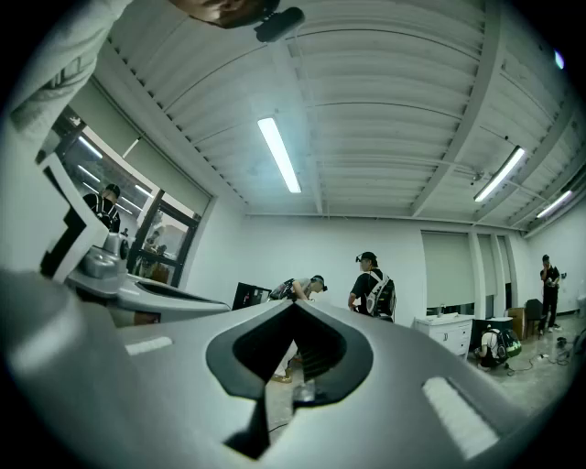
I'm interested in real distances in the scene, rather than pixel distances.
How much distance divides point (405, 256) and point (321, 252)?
159.5 cm

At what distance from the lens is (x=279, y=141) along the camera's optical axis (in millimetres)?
1252

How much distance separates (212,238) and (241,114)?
7.283 ft

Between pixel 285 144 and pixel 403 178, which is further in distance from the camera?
pixel 403 178

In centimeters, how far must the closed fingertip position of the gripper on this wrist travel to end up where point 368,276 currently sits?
176.5

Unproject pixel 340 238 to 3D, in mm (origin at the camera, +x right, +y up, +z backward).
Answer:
(889, -123, -2639)

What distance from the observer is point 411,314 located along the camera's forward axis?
171.2 centimetres

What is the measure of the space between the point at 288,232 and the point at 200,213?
6.288 feet

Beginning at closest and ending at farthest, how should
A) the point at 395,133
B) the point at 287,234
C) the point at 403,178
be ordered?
the point at 395,133, the point at 403,178, the point at 287,234

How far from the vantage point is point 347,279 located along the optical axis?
2296 mm

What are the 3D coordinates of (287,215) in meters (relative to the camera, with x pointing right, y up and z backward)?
(-0.184, 0.387, -3.172)

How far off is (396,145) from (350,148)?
1.895 ft

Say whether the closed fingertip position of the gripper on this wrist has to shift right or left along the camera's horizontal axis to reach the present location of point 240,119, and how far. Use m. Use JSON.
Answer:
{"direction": "left", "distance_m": 0.685}

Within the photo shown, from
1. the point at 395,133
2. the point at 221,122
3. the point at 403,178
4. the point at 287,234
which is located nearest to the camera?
the point at 395,133

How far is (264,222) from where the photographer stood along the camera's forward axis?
10.682 feet

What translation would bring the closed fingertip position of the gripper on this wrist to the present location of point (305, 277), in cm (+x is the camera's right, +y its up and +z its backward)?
(20.2, -78.7, -240.8)

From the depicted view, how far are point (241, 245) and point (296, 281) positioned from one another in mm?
2095

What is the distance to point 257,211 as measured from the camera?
3.340m

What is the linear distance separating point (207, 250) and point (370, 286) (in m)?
2.789

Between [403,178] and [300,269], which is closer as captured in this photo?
[403,178]

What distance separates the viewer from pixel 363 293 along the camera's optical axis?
1477 millimetres

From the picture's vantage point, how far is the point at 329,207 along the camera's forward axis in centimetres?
276.2

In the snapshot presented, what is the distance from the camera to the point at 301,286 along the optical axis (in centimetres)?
156.8

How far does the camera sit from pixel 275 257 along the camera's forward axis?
281.3cm

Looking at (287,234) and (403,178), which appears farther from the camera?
(287,234)

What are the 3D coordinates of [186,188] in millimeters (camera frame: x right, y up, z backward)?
(-2061, 838, -2156)

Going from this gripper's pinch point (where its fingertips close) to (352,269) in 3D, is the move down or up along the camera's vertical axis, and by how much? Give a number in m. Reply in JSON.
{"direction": "down", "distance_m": 0.623}
